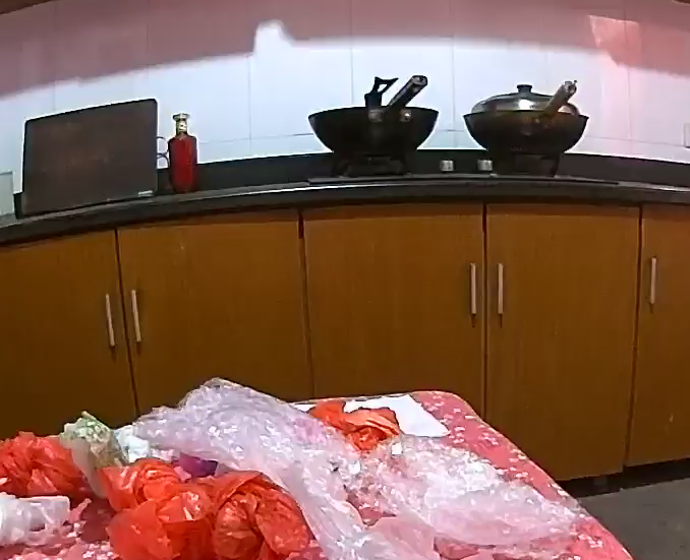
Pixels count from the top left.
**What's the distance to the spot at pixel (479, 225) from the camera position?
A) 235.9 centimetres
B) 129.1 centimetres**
B

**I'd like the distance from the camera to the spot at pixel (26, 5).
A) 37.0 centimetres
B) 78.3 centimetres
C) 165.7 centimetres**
C

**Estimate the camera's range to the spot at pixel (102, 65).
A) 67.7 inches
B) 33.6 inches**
A

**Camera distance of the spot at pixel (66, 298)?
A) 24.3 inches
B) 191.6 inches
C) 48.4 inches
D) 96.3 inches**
C

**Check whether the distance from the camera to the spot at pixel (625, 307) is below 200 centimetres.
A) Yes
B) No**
A

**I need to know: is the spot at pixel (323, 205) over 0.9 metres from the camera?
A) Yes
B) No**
A

